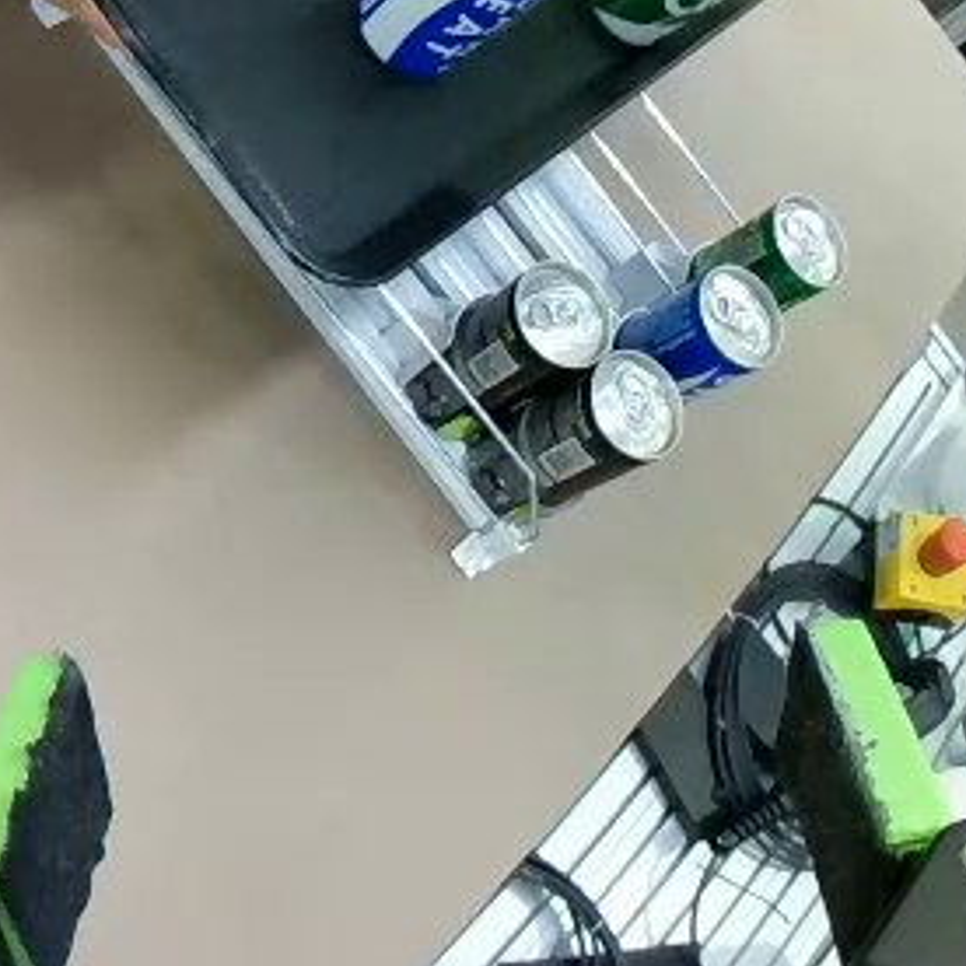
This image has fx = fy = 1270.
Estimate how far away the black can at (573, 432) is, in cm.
59.1
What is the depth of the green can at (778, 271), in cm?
64.2
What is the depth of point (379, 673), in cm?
59.8
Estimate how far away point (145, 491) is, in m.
0.581
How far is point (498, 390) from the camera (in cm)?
57.4
